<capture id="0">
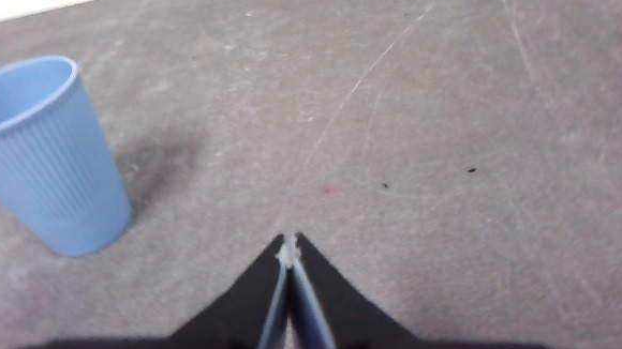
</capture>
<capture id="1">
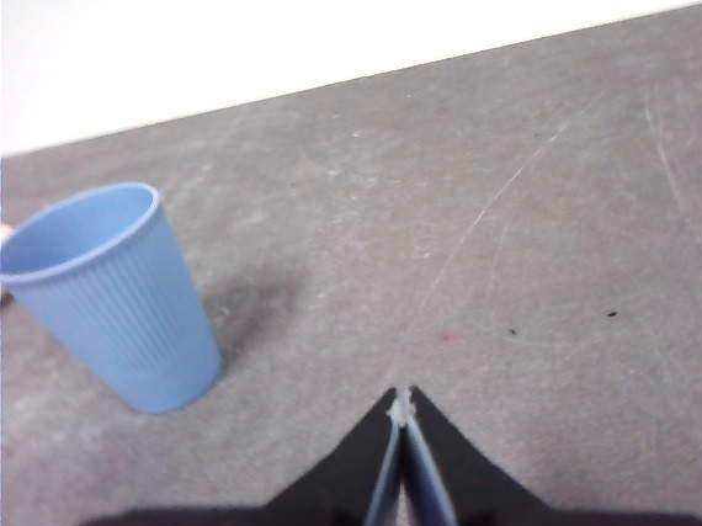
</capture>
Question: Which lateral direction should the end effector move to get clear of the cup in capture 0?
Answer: Right

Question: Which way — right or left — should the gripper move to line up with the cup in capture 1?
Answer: Left

